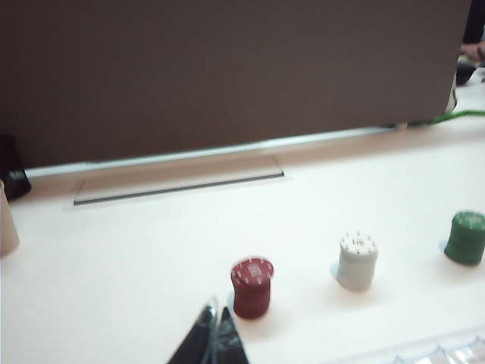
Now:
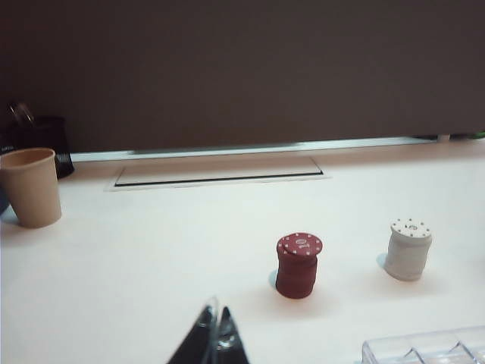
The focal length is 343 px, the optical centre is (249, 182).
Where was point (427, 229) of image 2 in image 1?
[373, 244]
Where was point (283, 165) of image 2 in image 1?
[245, 167]
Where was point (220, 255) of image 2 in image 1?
[181, 277]
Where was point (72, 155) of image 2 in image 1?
[27, 172]
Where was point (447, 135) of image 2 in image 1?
[404, 122]
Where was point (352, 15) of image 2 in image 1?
[304, 12]
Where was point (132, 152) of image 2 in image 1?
[90, 163]
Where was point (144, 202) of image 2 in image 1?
[104, 222]
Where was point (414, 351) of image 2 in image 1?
out of view
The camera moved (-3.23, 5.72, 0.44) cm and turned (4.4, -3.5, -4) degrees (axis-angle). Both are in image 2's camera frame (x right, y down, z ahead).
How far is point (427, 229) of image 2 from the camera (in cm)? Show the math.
In image 1: (373, 244)
Lens distortion: small
Corrected for the turn = (373, 244) rotated by (-4.4, 3.5, 4) degrees = (394, 283)
Disparity in y = 283 − 229 = 54 px
Pixels from centre = 283 − 182 = 101 px
Depth = (focal length × move down − pixels from centre × move ahead) / disparity = (343 × 5.72 − 101 × 0.44) / 54 = (1961.96 − 44.44) / 54 = 1917.52 / 54 = 35.5 cm
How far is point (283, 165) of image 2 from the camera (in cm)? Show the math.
In image 1: (245, 167)
Lens distortion: small
Corrected for the turn = (245, 167) rotated by (-4.4, 3.5, 4) degrees = (266, 194)
Disparity in y = 194 − 165 = 29 px
Pixels from centre = 194 − 182 = 12 px
Depth = (focal length × move down − pixels from centre × move ahead) / disparity = (343 × 5.72 − 12 × 0.44) / 29 = (1961.96 − 5.28) / 29 = 1956.68 / 29 = 67.5 cm
